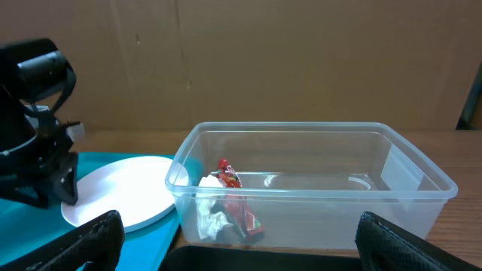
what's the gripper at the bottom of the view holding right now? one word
nothing

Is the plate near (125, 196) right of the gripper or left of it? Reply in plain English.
Hmm, left.

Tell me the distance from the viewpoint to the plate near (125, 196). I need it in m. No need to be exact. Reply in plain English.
Close to 0.39 m.

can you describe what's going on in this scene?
a clear plastic bin sits on a table with some red and white crinkly stuff inside it. to its left there's a white plate on a blue surface, with a black mechanical-looking thing at the edge. a plain brown panel fills the background.

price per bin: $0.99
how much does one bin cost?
$0.99

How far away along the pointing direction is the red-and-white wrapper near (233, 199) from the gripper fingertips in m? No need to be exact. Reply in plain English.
Estimated 0.14 m.

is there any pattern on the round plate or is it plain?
plain, no pattern

